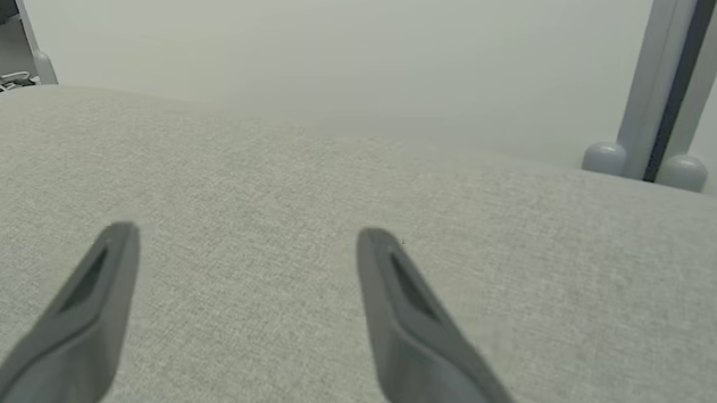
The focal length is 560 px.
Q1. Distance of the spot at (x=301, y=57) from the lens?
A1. 74cm

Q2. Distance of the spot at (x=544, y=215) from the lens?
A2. 33cm

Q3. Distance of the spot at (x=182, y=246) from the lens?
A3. 29cm

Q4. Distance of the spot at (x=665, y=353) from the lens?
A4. 24cm

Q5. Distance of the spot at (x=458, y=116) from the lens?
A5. 69cm

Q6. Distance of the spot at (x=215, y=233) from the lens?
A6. 30cm

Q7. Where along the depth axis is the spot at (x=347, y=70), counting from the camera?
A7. 73cm

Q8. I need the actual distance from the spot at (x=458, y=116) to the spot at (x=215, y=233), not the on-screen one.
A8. 45cm

